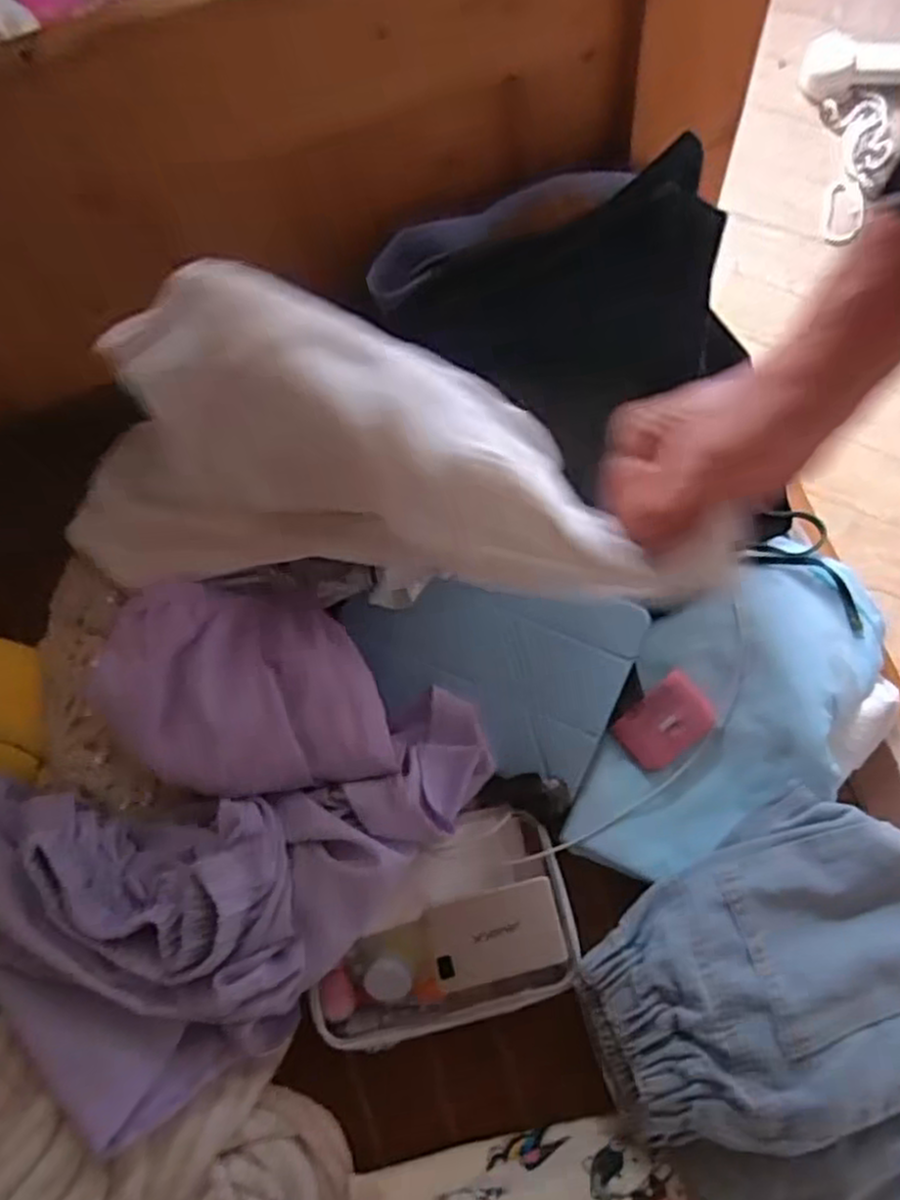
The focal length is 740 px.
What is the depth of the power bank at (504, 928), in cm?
58.3
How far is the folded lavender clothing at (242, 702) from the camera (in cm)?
58.4
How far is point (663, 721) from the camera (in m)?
0.606
